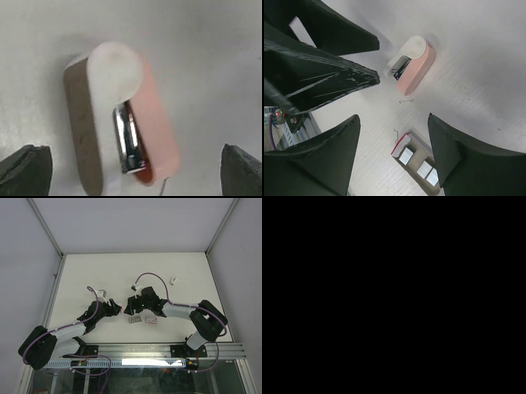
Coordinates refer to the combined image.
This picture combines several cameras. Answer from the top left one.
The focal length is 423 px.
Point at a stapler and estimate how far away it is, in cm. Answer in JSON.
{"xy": [116, 121], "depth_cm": 17.7}
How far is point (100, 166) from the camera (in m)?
0.171
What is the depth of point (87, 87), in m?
0.171
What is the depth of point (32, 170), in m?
0.129
